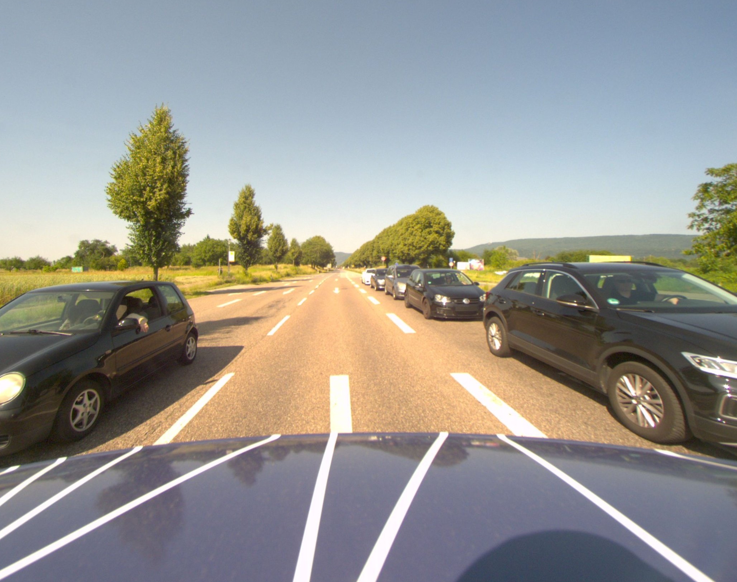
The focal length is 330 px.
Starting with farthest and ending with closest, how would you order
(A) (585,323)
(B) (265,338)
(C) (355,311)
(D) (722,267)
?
(D) (722,267), (C) (355,311), (B) (265,338), (A) (585,323)

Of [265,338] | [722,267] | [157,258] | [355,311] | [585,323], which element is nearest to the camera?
[585,323]

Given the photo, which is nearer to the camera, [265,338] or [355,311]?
[265,338]

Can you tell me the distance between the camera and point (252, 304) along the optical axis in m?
14.6

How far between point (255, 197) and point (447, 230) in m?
51.4

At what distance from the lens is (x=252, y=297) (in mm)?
17887

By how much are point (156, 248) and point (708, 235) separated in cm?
3697

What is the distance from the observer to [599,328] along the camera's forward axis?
139 inches

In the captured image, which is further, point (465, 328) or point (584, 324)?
point (465, 328)

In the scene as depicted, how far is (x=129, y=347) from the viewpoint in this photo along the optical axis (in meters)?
3.48

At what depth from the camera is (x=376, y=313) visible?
1158 centimetres

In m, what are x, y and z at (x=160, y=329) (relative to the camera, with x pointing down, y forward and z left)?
(0.61, 4.86, 3.29)

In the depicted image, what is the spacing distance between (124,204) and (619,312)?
20624 mm

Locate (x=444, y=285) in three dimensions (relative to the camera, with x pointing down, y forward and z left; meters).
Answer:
(-0.23, 11.26, -2.50)

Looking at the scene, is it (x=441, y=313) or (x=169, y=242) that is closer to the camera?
(x=441, y=313)

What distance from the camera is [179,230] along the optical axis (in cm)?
1800

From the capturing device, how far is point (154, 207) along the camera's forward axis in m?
15.9

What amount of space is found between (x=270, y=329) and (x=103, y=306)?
544 cm

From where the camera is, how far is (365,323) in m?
9.69

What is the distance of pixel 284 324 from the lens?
31.0ft

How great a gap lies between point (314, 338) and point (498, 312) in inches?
160

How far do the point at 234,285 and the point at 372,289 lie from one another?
14.6 m

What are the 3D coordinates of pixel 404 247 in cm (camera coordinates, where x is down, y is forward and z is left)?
(-1058, 7916, -848)
